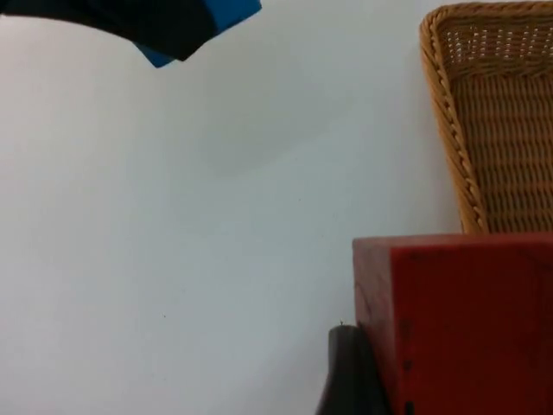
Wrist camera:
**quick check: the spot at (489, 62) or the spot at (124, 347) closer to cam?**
the spot at (124, 347)

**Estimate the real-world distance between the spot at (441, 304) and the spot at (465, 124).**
~40.8 centimeters

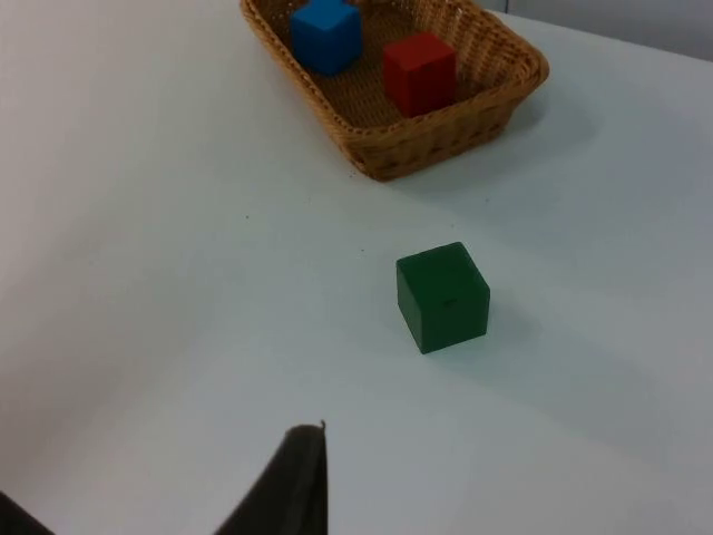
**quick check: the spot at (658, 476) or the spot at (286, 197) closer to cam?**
the spot at (658, 476)

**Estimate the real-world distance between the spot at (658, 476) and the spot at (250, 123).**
~46.6 centimeters

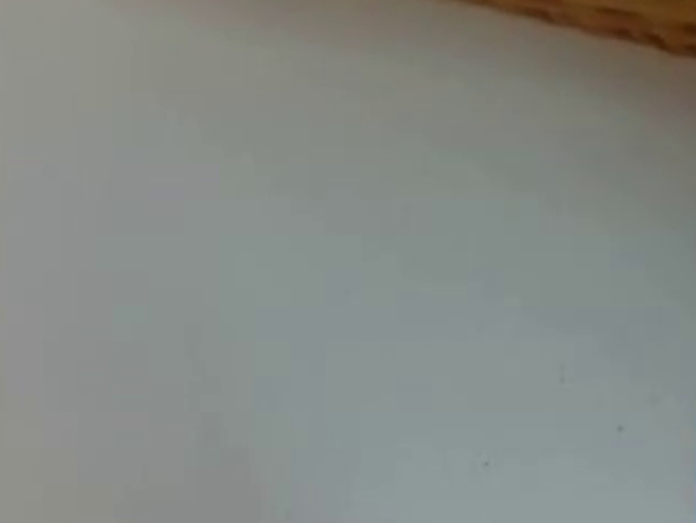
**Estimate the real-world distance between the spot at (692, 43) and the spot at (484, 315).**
~9.7 centimeters

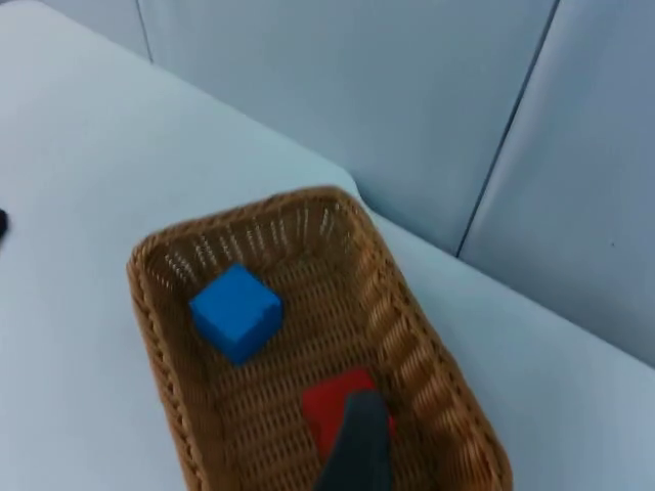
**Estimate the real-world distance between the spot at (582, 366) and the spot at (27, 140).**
~56.7 centimeters

